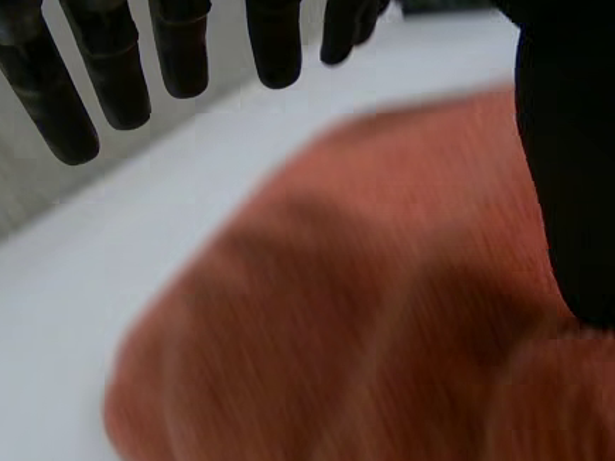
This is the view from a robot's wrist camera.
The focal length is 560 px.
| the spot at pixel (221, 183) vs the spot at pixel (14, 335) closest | the spot at pixel (14, 335) |
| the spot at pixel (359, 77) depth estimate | 0.536m |
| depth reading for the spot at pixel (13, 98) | 0.590m |
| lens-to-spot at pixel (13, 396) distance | 0.281m |
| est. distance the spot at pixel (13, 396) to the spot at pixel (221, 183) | 0.218m |
